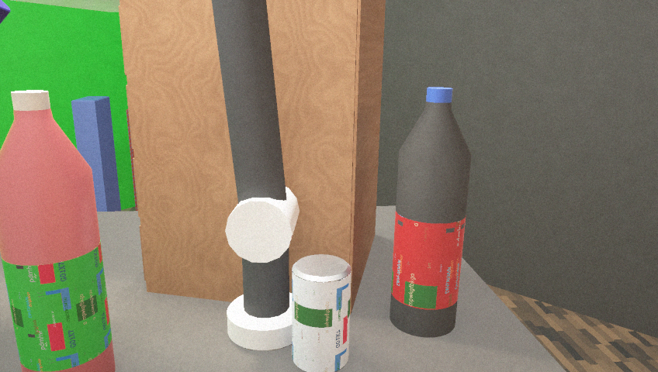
[request] Camera distance of the can @ 320,313?
[reply] 20.5 inches
[request] I'd like the distance from the camera to the point at 226,320.
[reply] 25.8 inches
[request] Work out how far the point at 226,320 is from the can @ 320,313.
[reply] 7.5 inches
[request] I'm trying to figure out if the point at 303,340 or the point at 399,10 is closer to the camera. Which?
[reply] the point at 303,340
